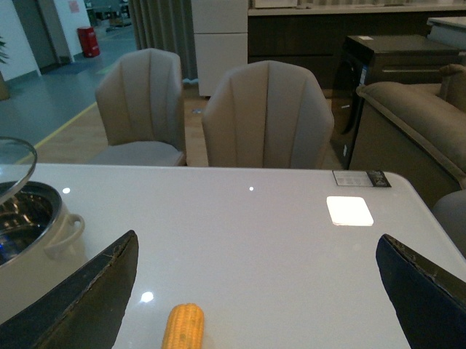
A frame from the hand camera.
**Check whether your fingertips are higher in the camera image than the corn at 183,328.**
Yep

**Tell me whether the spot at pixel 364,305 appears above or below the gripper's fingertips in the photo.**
Below

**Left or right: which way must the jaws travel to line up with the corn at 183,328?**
Left

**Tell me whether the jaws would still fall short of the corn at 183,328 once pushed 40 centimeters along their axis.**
Nope

